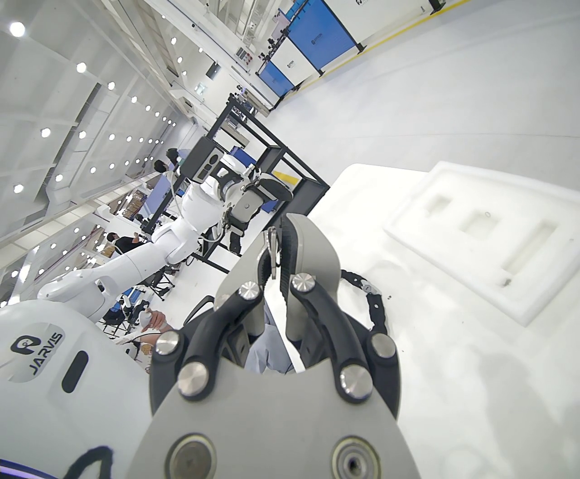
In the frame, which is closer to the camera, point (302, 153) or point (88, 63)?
point (302, 153)

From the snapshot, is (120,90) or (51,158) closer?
(51,158)

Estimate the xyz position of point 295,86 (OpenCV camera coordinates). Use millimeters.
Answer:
(385, -4108, 6030)

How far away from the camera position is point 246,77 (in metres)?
5.49

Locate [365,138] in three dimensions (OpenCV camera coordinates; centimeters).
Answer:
(84.0, -93.0, 212.8)

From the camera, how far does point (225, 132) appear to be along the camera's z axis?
5611 mm

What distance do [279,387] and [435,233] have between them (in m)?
0.48

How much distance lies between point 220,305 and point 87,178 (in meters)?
8.01

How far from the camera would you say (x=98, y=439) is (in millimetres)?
261

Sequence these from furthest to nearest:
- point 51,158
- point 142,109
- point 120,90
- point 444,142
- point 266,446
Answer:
point 142,109, point 120,90, point 51,158, point 444,142, point 266,446

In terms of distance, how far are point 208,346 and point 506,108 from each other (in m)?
1.87

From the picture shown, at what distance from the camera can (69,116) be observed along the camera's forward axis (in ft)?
13.97

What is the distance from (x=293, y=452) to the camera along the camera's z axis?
46 millimetres

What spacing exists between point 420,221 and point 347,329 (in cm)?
48.4

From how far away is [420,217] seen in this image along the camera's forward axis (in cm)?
46.5

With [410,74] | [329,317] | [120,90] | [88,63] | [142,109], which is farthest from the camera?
[142,109]

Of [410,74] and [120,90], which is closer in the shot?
[410,74]

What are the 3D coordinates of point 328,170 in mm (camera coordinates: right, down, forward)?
(503, -664, 2365)

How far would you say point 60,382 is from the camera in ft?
0.89

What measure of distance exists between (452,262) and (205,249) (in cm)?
127.2

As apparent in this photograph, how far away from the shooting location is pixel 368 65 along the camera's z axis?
3.07 metres

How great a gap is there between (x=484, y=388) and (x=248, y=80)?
687.0 cm

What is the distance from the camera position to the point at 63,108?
401.3cm
